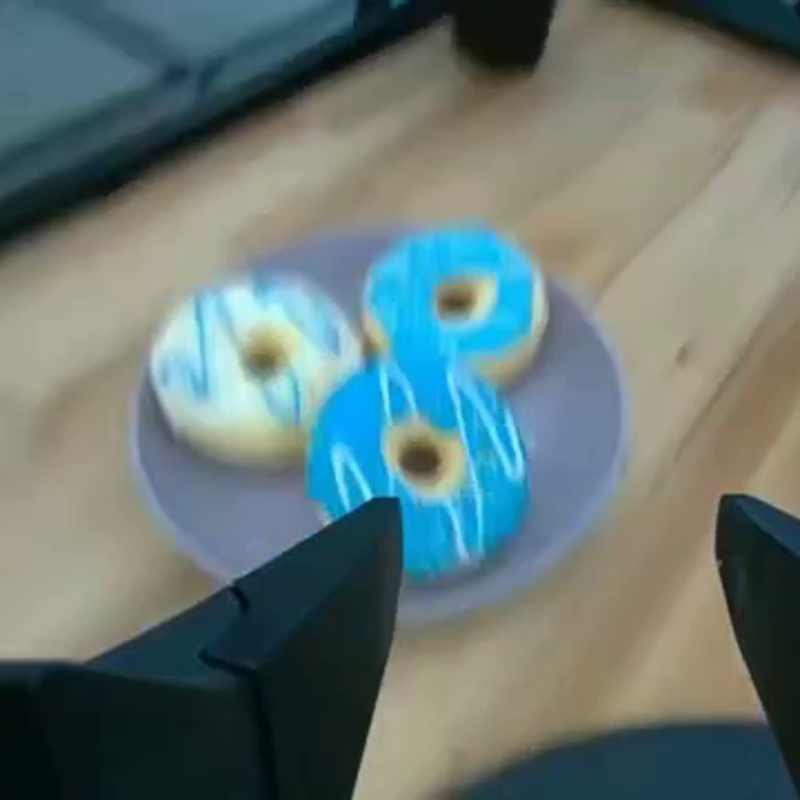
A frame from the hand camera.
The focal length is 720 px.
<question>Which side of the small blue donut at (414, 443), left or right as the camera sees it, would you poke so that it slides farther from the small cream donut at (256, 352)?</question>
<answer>left</answer>
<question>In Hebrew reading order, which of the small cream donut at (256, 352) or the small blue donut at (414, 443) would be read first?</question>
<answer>the small blue donut</answer>
